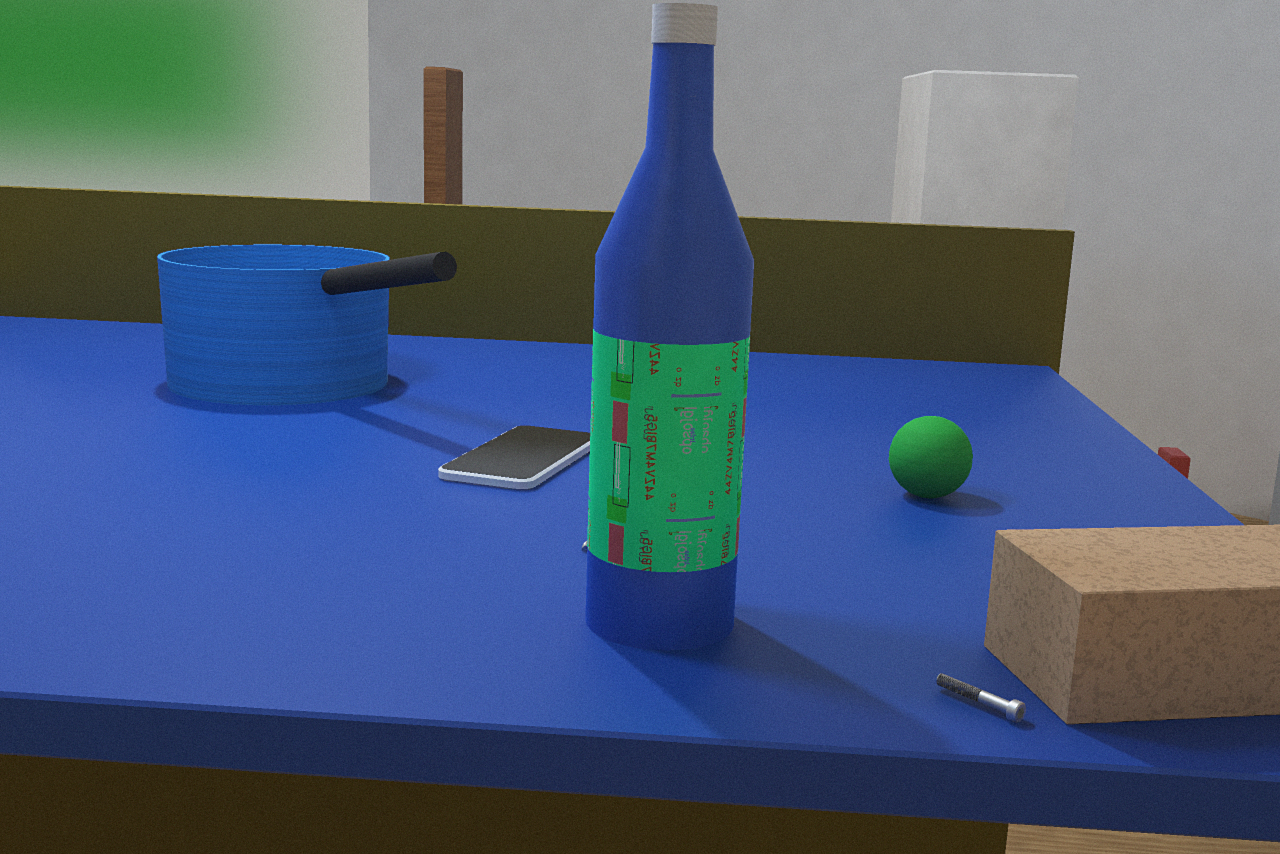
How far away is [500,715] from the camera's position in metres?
0.564

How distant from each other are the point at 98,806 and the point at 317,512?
1.025 m

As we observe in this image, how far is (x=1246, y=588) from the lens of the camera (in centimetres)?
57.4

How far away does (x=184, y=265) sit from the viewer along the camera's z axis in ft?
3.608

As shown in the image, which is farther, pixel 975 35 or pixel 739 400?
pixel 975 35

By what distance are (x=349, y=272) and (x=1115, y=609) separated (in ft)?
2.304

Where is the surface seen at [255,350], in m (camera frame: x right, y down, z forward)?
(-0.321, -0.064, 1.103)

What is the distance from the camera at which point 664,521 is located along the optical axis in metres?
0.624

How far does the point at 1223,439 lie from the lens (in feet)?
12.166

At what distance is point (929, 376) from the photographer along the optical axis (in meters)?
1.349

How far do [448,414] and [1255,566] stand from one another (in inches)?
26.57

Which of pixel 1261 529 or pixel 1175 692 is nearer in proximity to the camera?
pixel 1175 692

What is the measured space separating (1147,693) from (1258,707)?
56mm

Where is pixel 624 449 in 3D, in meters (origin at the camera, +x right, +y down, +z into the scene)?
(-0.007, 0.011, 0.622)

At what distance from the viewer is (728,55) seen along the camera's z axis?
183.04 inches

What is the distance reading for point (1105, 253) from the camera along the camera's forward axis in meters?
3.854

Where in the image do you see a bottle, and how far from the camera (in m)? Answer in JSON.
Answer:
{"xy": [670, 369], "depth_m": 0.607}

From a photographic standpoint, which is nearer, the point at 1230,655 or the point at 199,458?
the point at 1230,655

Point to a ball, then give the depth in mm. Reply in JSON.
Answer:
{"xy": [930, 457], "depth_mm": 883}
